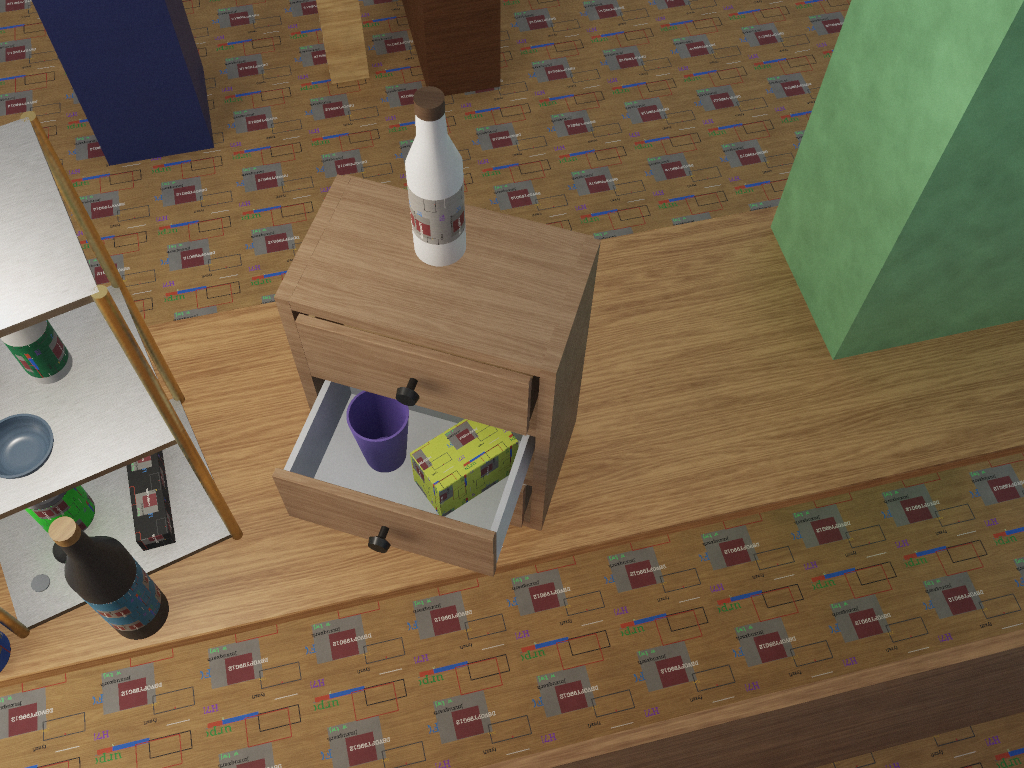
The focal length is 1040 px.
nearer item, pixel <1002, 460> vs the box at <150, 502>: box at <150, 502>
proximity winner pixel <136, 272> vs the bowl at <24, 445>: bowl at <24, 445>
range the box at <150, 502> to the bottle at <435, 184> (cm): 69
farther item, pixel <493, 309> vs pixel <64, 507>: pixel <64, 507>
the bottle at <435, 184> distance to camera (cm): 107
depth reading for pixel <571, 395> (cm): 139
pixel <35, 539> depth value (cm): 148
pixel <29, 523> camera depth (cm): 149
